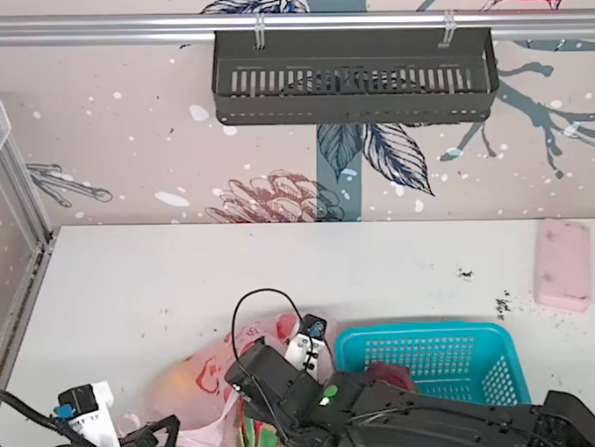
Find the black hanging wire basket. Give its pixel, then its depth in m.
(311, 75), 1.100 m
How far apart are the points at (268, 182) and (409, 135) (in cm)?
27.9
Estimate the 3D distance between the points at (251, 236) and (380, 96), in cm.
36.6
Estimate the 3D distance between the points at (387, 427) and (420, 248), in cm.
67.5
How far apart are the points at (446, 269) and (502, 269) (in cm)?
10.4
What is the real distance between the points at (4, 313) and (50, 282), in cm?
10.5
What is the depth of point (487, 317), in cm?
111.8
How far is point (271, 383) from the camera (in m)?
0.681
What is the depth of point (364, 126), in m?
1.145
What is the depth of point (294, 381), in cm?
69.4
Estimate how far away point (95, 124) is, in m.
1.118
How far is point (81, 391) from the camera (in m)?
0.682
